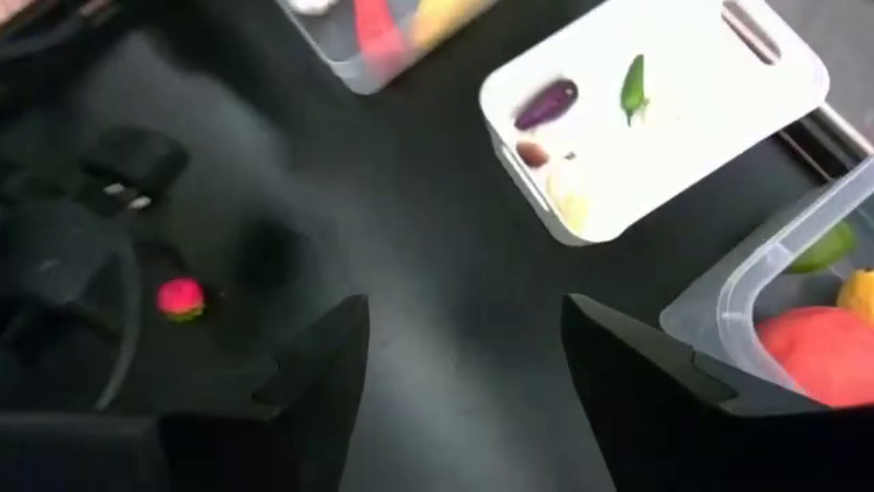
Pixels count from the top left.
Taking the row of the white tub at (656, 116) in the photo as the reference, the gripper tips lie below it.
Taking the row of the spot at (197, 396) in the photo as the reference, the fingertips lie above it.
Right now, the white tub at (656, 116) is 327 millimeters from the gripper tips.
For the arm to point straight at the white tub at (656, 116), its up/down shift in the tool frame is 27 millimeters up.
